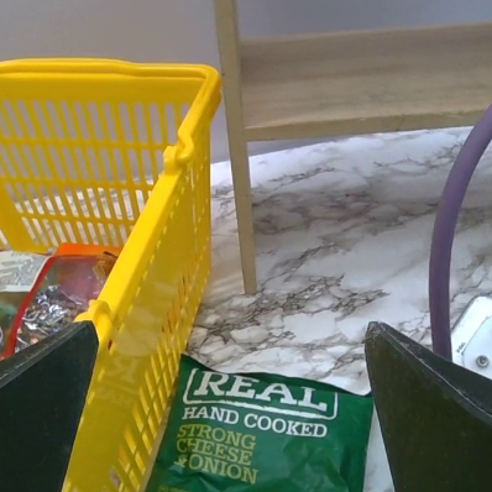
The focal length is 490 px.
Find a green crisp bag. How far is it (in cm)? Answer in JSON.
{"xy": [255, 483], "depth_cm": 37.9}
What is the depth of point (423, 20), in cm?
67.1
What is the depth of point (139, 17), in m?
0.592
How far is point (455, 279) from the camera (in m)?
0.560
